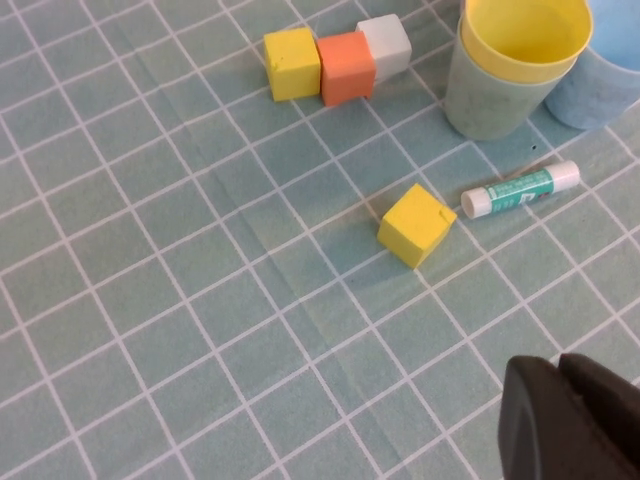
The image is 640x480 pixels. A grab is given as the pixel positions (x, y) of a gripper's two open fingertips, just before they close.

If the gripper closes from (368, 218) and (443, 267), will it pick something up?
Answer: Yes

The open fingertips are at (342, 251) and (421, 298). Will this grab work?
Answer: No

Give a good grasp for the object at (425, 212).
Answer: [[380, 207], [445, 260]]

